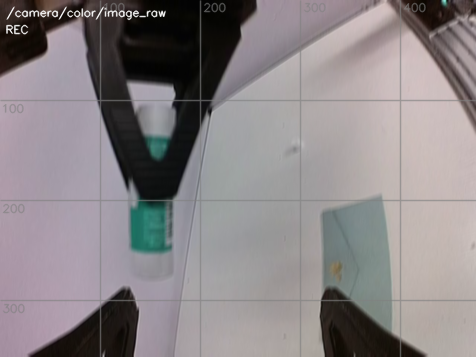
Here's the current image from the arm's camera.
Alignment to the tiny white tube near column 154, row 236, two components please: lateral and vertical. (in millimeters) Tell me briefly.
That's 30 millimetres left and 24 millimetres up.

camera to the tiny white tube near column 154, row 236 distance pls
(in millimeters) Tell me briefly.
About 96 millimetres from the camera.

